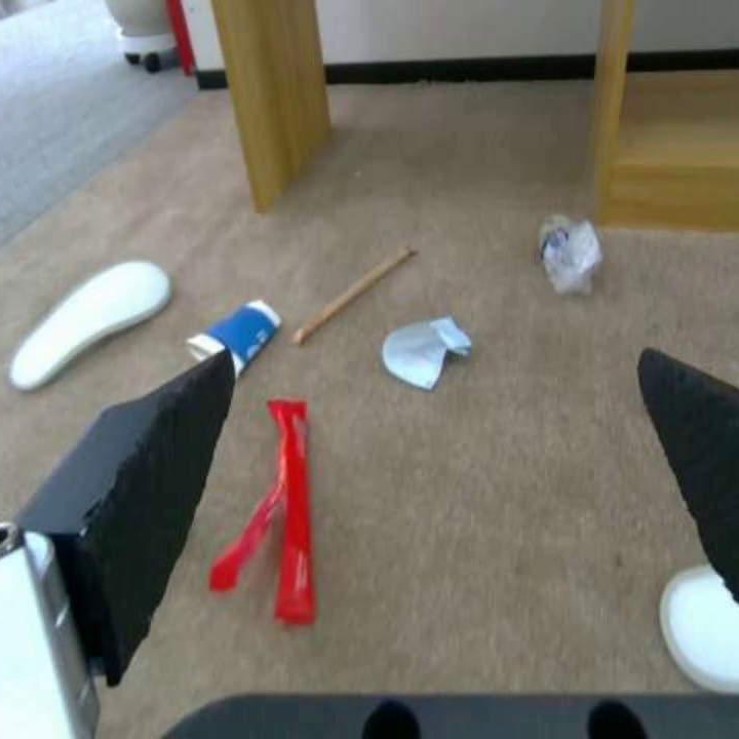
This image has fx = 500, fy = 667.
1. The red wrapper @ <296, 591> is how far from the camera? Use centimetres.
47.9 centimetres.
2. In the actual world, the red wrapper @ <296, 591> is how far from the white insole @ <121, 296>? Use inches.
21.7 inches.
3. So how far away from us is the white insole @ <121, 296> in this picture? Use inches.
32.0 inches.
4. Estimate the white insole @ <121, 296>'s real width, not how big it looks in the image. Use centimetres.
8.8 centimetres.
